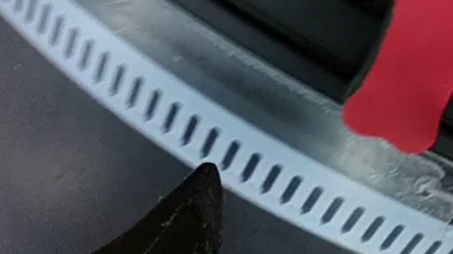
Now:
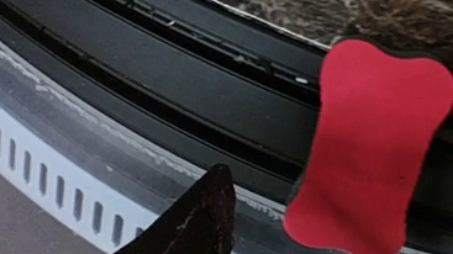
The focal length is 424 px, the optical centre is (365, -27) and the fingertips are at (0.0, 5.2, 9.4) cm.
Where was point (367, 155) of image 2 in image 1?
[420, 61]
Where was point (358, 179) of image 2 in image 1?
[410, 80]
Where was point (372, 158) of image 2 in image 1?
[423, 64]
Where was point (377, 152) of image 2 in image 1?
[428, 59]
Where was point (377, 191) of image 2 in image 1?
[422, 93]
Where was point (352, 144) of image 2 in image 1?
[410, 52]
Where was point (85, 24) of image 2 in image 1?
out of view
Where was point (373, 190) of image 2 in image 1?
[420, 91]
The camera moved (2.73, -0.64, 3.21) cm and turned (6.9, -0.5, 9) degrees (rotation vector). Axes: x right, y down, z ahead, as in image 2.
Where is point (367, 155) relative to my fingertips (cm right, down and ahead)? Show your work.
Same point in image 1: (420, 61)
Lens distortion: large, but it mostly cancels out here
With the camera's turn undone = (420, 61) rotated by (-6.9, 0.5, -9) degrees = (443, 105)
Shift in x = 443 - 367 = 76 px
Pixels from centre = 443 - 365 = 78 px
Depth = (focal length * move right - pixels from centre * move ahead) / shift = (424 * 2.73 - 78 * 3.21) / 76 = (1157.52 - 250.38) / 76 = 907.14 / 76 = 11.9 cm
Right of the camera ≈ 0.1 cm
Down from the camera ≈ 5.5 cm
Offset = (right, down, depth) - fingertips = (0.1, 5.5, 11.9) - (0.0, 5.2, 9.4) = (0.1, 0.3, 2.5) cm
If I closed now, would that point be between the fingertips? no
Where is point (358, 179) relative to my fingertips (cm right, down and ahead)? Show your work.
Same point in image 1: (410, 80)
Lens distortion: large, but it mostly cancels out here
With the camera's turn undone = (410, 80) rotated by (-6.9, 0.5, -9) degrees = (436, 127)
Shift in x = 436 - 358 = 78 px
Pixels from centre = 436 - 365 = 71 px
Depth = (focal length * move right - pixels from centre * move ahead) / shift = (424 * 2.73 - 71 * 3.21) / 78 = (1157.52 - 227.91) / 78 = 929.61 / 78 = 11.9 cm
Right of the camera ≈ -0.2 cm
Down from the camera ≈ 6.3 cm
Offset = (right, down, depth) - fingertips = (-0.2, 6.3, 11.9) - (0.0, 5.2, 9.4) = (-0.2, 1.1, 2.5) cm
If I closed now, would that point be between the fingertips? no
